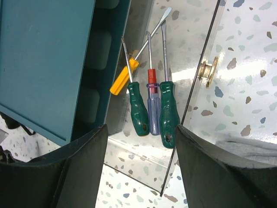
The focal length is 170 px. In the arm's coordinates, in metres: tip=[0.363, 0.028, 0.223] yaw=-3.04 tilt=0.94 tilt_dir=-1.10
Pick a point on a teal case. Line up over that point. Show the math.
Teal case: pixel (38, 61)
Going straight down, the gripper lands at: (174, 117)
Offset right in the image ≈ -0.215 m
Offset up in the image ≈ 0.091 m
Image right, in the arm's axes = (cos(yaw), sin(yaw)) = (cos(-3.04), sin(-3.04)) = (-0.995, -0.101)
Image up, in the arm's axes = (-sin(yaw), cos(yaw)) = (0.101, -0.995)
Move = offset right · image right + offset up · image up = -0.215 · (-0.995, -0.101) + 0.091 · (0.101, -0.995) = (0.223, -0.069) m
New position = tip + move = (0.363, 0.028) + (0.223, -0.069) = (0.586, -0.041) m
Length of the move = √(0.223² + (-0.069)²) = 0.233 m
Lined up to begin with (within 0.02 m)? 0.233 ≥ 0.02, so no
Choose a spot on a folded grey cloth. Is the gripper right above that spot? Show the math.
Folded grey cloth: pixel (250, 147)
Going straight down, the gripper lands at: (174, 117)
Offset right in the image ≈ 0.103 m
Offset up in the image ≈ -0.052 m
Image right, in the arm's axes = (cos(yaw), sin(yaw)) = (cos(-3.04), sin(-3.04)) = (-0.995, -0.101)
Image up, in the arm's axes = (-sin(yaw), cos(yaw)) = (0.101, -0.995)
Move = offset right · image right + offset up · image up = 0.103 · (-0.995, -0.101) + (-0.052) · (0.101, -0.995) = (-0.108, 0.041) m
New position = tip + move = (0.363, 0.028) + (-0.108, 0.041) = (0.255, 0.069) m
Length of the move = √((-0.108)² + 0.041²) = 0.116 m
Lined up (within 0.02 m)? 0.116 ≥ 0.02, so no
